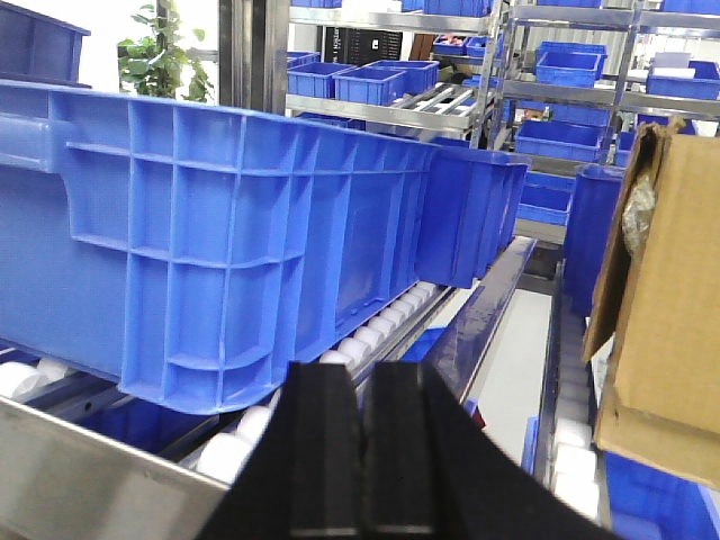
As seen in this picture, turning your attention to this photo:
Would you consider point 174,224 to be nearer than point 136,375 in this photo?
Yes

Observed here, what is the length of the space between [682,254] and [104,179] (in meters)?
0.323

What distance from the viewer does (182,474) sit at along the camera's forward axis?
23.1cm

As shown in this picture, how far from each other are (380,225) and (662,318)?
256 millimetres

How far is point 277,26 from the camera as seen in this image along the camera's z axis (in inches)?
38.27

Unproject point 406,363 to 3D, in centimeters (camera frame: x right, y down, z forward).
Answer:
(1.0, 2.3, 11.2)

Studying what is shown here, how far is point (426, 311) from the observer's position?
644mm

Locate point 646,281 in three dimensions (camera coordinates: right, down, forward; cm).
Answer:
(16.5, 1.9, 32.3)

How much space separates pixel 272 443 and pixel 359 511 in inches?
0.73

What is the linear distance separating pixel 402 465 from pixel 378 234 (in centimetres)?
43.8

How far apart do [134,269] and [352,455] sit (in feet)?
0.836

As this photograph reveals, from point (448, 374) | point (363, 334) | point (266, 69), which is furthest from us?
point (266, 69)

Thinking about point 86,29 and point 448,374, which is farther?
point 86,29

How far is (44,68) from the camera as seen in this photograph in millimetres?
1212

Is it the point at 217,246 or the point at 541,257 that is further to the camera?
the point at 541,257

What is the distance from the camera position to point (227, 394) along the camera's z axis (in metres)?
0.319

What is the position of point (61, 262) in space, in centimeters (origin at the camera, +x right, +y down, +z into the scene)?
(-17.4, 0.8, 33.3)

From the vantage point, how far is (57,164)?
305 millimetres

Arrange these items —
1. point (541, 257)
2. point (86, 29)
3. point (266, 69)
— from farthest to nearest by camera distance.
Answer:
point (86, 29), point (541, 257), point (266, 69)

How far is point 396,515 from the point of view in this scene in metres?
0.075

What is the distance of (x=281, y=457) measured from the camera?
83mm

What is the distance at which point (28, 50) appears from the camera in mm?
1172

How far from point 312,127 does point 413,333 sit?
12.53 inches
